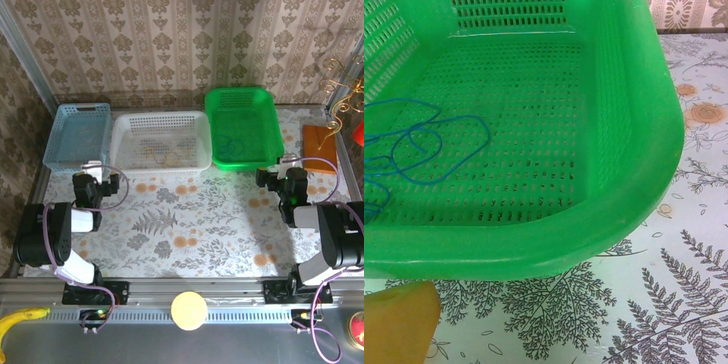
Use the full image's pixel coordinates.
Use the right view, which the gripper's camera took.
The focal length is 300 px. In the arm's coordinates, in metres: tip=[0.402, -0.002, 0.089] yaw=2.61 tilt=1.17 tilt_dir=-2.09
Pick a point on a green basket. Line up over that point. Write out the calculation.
Green basket: pixel (641, 167)
Where the gripper would land: (586, 294)
Offset right in the picture ≈ 0.019 m
Offset up in the picture ≈ 0.032 m
Picture right, in the arm's axes = (cos(yaw), sin(yaw)) = (cos(2.61), sin(2.61)) = (-0.862, 0.507)
Picture up, in the arm's axes = (-sin(yaw), cos(yaw)) = (-0.507, -0.862)
Move = offset right · picture right + offset up · picture up = 0.019 · (-0.862, 0.507) + 0.032 · (-0.507, -0.862) = (-0.033, -0.018) m
Goal = tip + move = (0.402, -0.002) + (-0.033, -0.018) = (0.369, -0.020) m
Distance to move = √((-0.033)² + (-0.018)²) = 0.038 m
Lined up already (within 0.02 m)? 0.038 ≥ 0.02, so no
